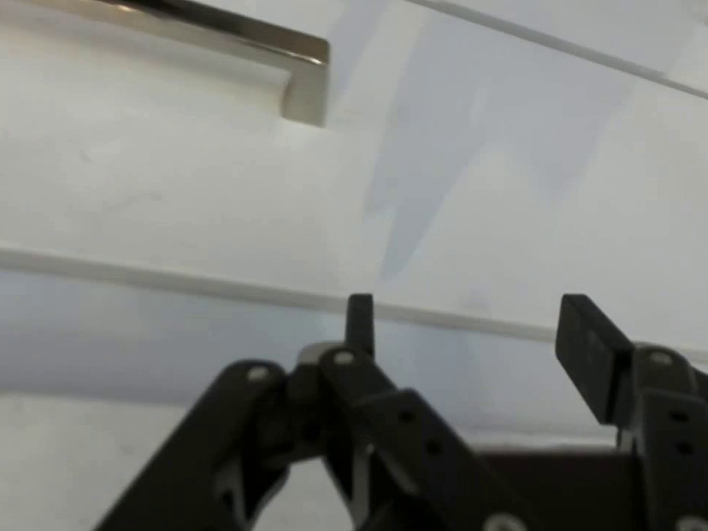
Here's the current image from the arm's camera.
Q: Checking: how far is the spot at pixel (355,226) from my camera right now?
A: 7.9 in.
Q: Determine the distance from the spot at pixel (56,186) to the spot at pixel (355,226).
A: 3.9 in.
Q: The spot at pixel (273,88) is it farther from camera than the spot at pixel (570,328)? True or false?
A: True.
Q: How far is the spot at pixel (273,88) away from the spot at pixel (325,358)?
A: 5.0 in.
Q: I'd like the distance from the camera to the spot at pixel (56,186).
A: 6.8 in.
